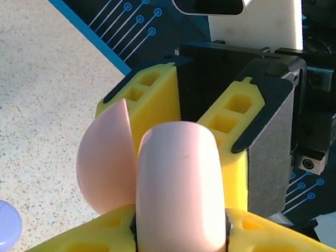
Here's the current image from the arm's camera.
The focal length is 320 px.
Q1. How far away from the viewer does the spot at (138, 59) sit?
A1. 0.725 metres

Q2. What's the as-the-crow-flies distance from the spot at (56, 121) to the spot at (270, 120)?
A2. 0.383 metres

Q3. Depth check: which is nearer the camera, the spot at (82, 17) or the spot at (270, 120)?
A3. The spot at (270, 120)

Q4. Depth-wise, the spot at (56, 121) or the spot at (159, 131): which comes first?
A4. The spot at (159, 131)

Q5. Could you estimate how far the spot at (306, 106) is from the camera?
A5. 0.148 metres

Q6. For this image, determine the depth of the spot at (191, 21).
A6. 0.668 metres

